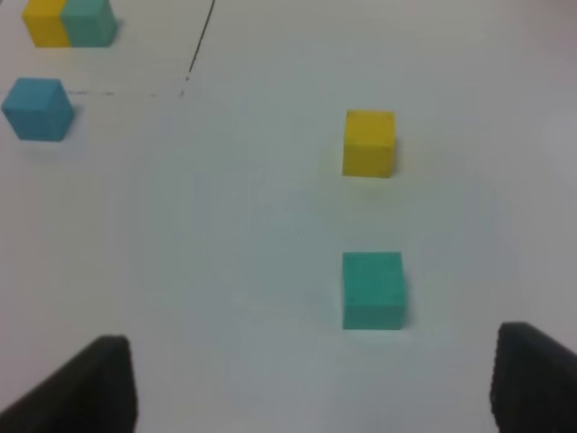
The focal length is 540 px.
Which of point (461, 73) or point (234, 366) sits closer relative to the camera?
point (234, 366)

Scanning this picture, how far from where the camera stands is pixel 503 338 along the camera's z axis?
0.113 metres

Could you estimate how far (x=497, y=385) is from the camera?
0.117 metres

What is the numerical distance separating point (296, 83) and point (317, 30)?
9.5 cm

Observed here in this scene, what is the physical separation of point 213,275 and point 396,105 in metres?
0.246

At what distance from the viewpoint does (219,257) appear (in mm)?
422

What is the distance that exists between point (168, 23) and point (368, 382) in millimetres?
465

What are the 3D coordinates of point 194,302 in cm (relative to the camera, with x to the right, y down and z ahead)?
(-6.7, 6.0, 39.8)

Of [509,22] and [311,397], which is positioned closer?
[311,397]

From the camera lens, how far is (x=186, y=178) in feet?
1.559

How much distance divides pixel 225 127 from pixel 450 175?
0.685ft

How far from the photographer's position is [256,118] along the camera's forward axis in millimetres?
519

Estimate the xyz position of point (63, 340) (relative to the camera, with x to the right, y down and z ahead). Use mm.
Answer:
(-156, 84, 384)

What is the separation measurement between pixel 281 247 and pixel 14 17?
468 millimetres

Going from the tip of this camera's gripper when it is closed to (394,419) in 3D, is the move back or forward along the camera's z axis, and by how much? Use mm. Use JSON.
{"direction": "forward", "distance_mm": 221}

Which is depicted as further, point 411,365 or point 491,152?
point 491,152

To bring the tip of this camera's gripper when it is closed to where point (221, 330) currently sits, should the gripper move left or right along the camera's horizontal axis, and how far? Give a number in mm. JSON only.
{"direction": "left", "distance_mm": 51}

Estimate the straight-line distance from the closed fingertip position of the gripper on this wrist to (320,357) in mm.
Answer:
256

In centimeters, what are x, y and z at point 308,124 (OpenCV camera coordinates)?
(2.1, -9.0, 51.1)

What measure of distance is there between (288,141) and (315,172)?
0.154 ft

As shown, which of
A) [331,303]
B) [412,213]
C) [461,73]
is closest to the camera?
[331,303]

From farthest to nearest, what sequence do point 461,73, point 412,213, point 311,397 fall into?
point 461,73 → point 412,213 → point 311,397

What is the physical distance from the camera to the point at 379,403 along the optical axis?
0.347m

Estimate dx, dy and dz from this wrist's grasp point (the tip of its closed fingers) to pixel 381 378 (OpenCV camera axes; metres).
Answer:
(0.058, 0.073, 0.237)

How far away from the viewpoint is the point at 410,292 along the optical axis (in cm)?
39.5

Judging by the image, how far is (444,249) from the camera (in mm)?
416

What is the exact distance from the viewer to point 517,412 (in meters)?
0.108
